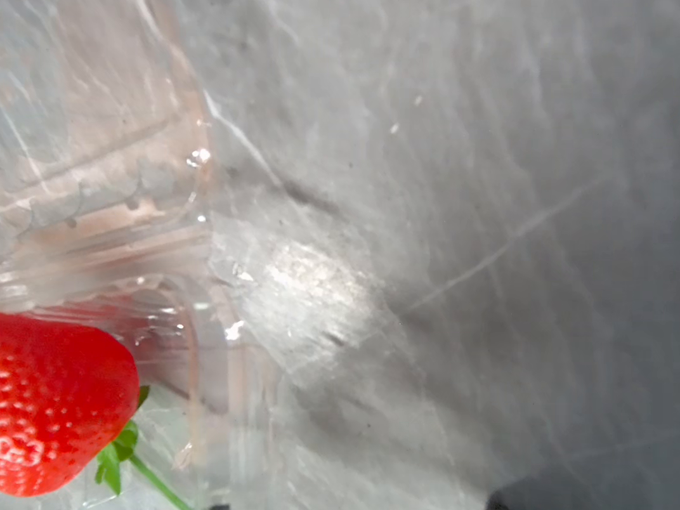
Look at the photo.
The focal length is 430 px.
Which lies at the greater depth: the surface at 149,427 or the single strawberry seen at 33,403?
The surface at 149,427
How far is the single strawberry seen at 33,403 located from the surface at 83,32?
79 mm
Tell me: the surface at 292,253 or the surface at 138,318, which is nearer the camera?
The surface at 292,253
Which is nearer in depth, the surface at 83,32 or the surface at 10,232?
The surface at 83,32
